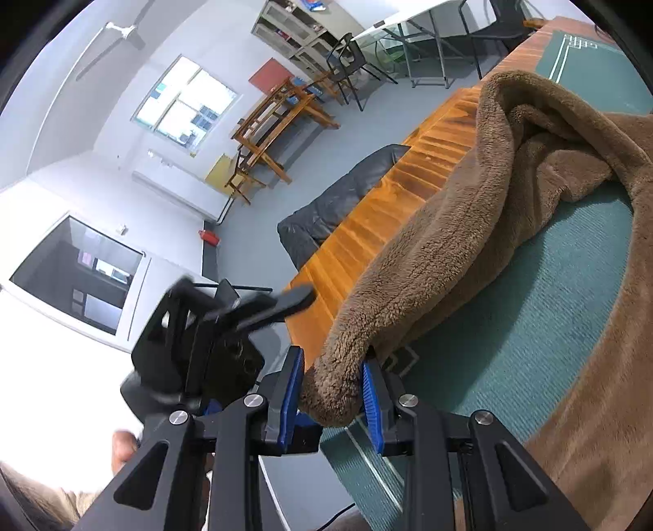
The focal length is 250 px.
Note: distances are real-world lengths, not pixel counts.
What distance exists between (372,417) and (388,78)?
297.3 cm

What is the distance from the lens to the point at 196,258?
117.34 inches

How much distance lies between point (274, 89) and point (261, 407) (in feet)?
10.71

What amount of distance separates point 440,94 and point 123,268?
3480 mm

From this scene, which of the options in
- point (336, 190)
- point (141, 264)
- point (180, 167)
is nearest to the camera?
point (336, 190)

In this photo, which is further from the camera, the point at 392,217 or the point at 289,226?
the point at 289,226

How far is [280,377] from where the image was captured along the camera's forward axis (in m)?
0.10

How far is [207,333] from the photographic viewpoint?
0.13 m

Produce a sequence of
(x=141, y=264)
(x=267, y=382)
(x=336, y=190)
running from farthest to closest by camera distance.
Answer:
(x=141, y=264) > (x=336, y=190) > (x=267, y=382)

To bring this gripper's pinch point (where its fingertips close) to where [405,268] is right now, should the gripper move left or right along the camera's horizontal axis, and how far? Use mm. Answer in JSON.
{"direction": "right", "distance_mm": 38}

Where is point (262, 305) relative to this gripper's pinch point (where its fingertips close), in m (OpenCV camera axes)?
(-0.038, -0.028, 0.003)

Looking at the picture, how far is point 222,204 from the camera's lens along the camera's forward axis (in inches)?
152.80

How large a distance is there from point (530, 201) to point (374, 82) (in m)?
3.25

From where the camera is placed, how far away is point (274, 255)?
2.10 m

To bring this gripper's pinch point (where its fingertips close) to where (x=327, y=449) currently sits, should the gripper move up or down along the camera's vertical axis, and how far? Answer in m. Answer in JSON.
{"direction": "down", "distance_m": 0.095}

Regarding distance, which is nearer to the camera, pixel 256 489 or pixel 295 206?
pixel 256 489

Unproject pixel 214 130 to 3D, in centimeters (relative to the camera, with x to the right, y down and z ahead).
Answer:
(-191.8, -262.4, 324.3)

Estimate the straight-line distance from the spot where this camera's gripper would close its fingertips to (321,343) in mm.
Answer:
106

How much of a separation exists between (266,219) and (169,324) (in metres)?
2.56

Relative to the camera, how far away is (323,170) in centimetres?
208.4

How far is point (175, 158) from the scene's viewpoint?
3.25 m

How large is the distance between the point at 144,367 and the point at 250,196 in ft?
11.71

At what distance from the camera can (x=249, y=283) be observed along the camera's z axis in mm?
2228

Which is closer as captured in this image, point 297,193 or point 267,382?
point 267,382

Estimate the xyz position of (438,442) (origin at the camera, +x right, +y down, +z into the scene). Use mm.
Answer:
(31, 44, 58)

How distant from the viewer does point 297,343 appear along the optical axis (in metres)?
0.26

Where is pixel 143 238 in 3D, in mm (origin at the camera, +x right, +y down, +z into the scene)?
(-2184, -592, 2331)
